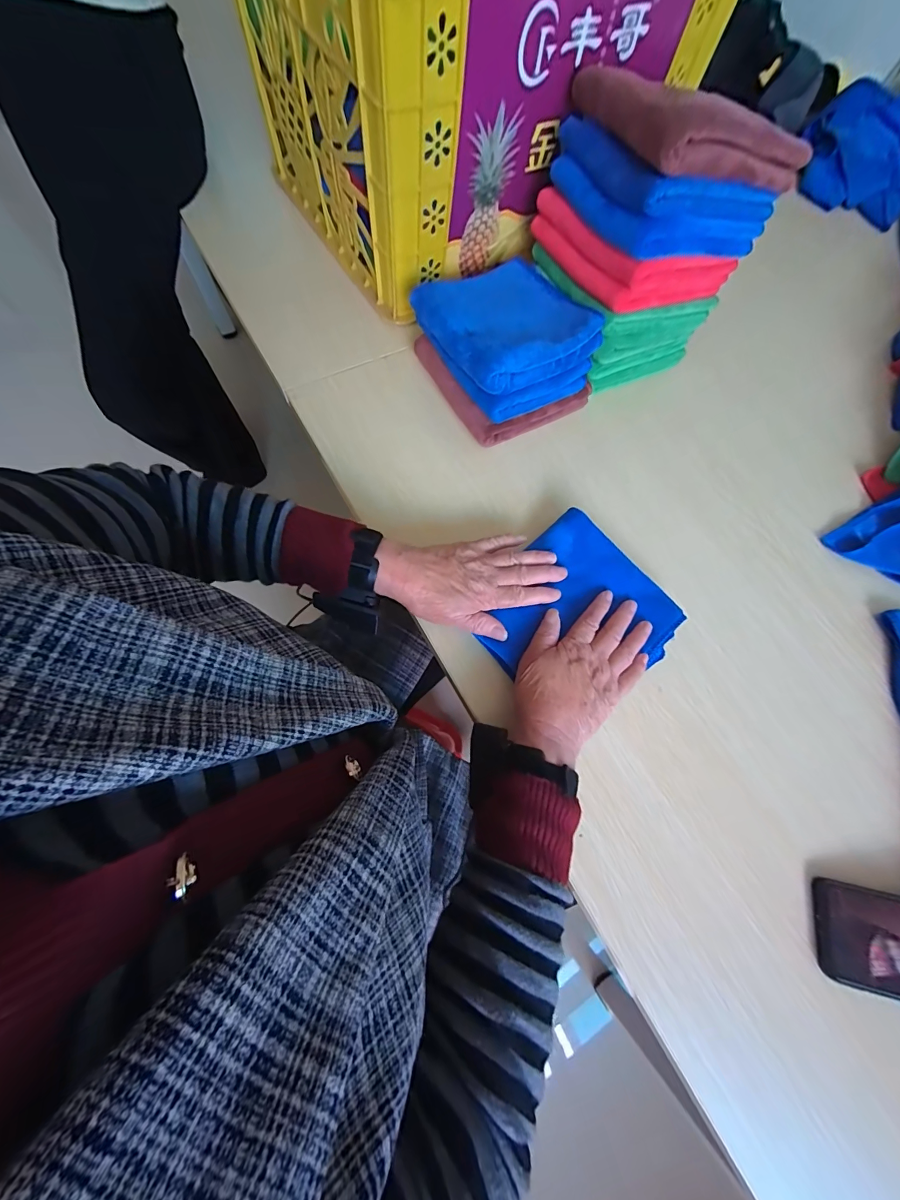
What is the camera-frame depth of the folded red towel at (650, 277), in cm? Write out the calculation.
Edges: (530, 223), (715, 294)
Actual span across the line of sight ~ 22.7 cm
Span in pixels = sqrt((715 - 530)**2 + (294 - 223)**2) = 198 px
Focal length ~ 400 px
Distance = focal length * actual span / span in pixels = 400 * 22.7 / 198 = 45.9 cm
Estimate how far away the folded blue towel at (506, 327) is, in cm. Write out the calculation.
Edges: (433, 281), (538, 381)
Actual span across the line of sight ~ 16.6 cm
Span in pixels = sqrt((538 - 433)**2 + (381 - 281)**2) = 145 px
Distance = focal length * actual span / span in pixels = 400 * 16.6 / 145 = 45.8 cm
